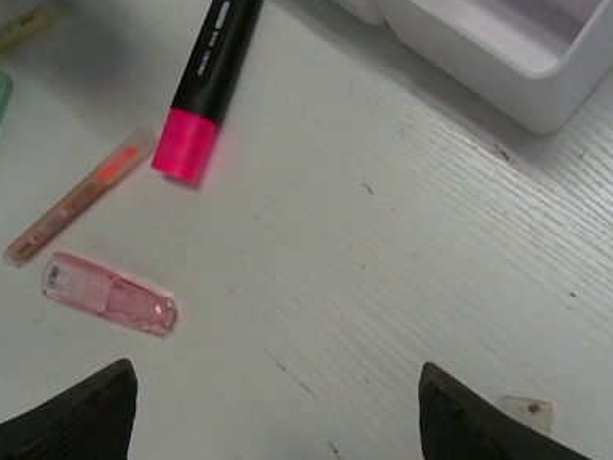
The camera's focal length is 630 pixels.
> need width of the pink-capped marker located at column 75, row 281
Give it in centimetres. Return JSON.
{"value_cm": 2.5}
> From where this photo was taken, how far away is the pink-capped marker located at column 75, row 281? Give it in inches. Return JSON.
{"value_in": 13.4}
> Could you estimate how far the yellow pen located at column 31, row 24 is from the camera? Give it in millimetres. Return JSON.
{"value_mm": 366}
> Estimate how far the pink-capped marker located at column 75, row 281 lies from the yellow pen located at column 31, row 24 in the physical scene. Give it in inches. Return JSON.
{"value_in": 6.3}
